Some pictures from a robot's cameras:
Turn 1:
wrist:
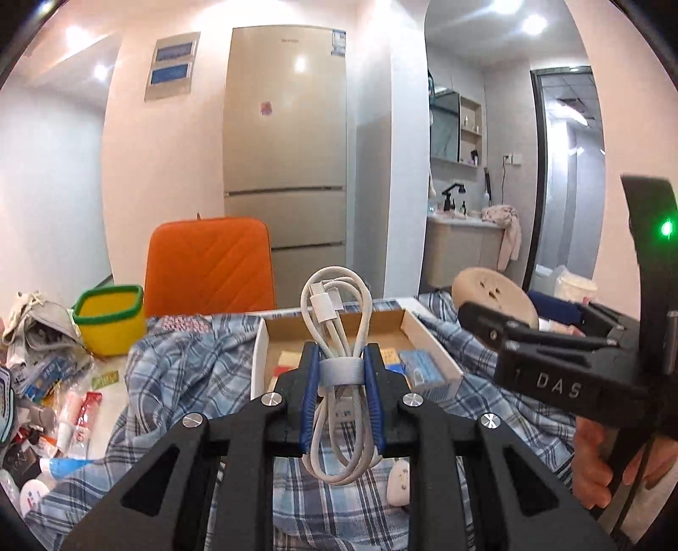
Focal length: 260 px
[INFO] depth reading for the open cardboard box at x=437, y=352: 32.8 cm
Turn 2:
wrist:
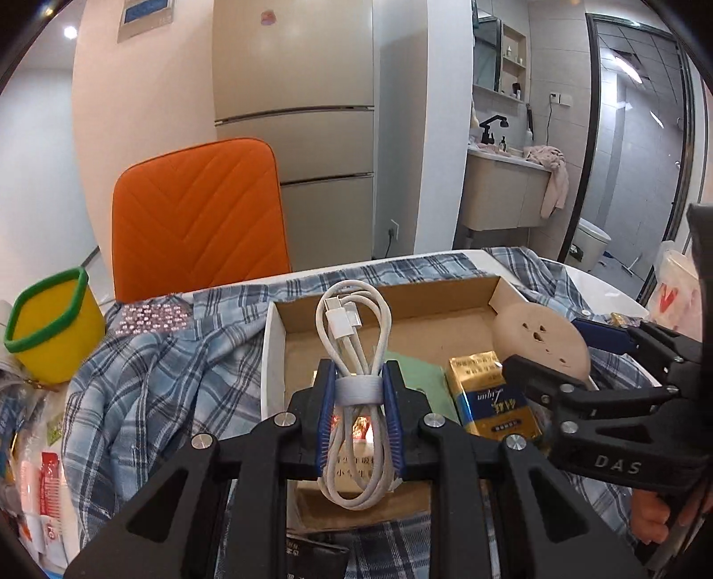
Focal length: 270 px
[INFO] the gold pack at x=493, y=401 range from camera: 17.3 cm
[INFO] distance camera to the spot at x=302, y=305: 23.9 cm
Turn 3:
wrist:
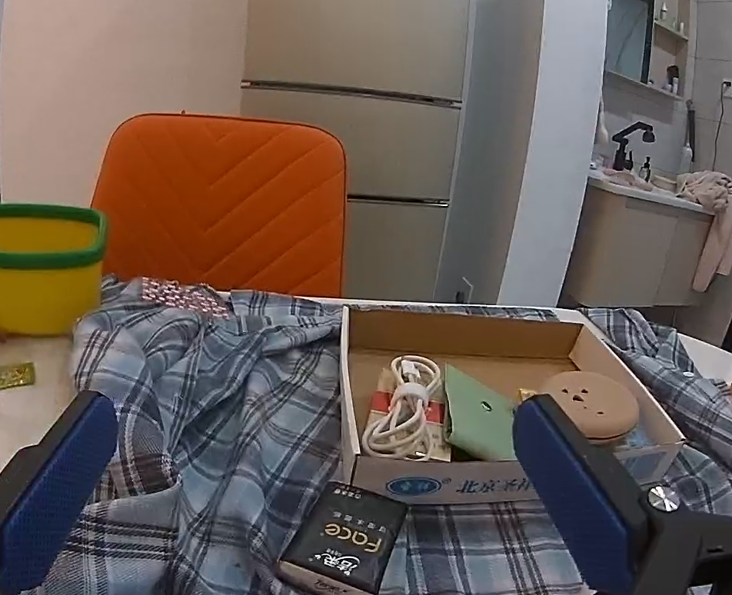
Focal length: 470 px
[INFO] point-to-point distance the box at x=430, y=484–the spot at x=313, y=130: 45.8 cm
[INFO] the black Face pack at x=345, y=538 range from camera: 20.9 cm
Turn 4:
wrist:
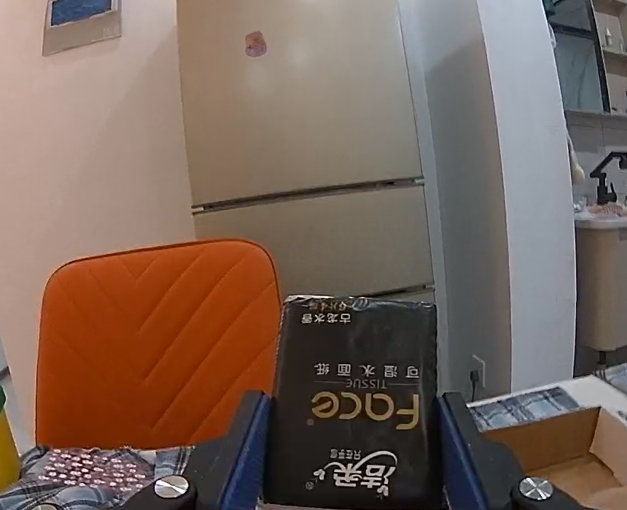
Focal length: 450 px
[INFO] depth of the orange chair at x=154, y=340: 48.5 cm
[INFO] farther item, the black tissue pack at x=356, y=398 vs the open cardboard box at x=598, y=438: The open cardboard box
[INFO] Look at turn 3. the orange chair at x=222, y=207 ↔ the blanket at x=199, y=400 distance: 34.4 cm
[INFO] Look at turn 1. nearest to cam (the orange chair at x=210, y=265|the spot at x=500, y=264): The orange chair at x=210, y=265
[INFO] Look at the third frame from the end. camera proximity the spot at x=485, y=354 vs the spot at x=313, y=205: The spot at x=485, y=354
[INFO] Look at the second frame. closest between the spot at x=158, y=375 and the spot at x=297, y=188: The spot at x=158, y=375
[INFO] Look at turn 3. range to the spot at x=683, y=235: 146.3 cm
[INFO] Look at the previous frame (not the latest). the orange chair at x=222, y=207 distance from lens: 57.5 cm
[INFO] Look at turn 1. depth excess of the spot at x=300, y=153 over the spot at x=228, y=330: 54.1 cm
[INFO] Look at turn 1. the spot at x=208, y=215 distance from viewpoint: 136.9 cm
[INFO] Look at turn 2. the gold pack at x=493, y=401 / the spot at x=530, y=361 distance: 6.6 cm
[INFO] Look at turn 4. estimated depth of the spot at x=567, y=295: 114.0 cm
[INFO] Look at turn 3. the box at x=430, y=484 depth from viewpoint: 25.3 cm
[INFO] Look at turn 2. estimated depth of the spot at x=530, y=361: 12.2 cm
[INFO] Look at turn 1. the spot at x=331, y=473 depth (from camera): 19.6 cm
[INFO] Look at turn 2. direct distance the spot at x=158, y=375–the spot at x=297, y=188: 78.0 cm
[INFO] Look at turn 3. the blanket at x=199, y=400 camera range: 29.2 cm
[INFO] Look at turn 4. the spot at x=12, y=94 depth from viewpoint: 131.0 cm
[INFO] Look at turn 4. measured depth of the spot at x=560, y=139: 109.8 cm
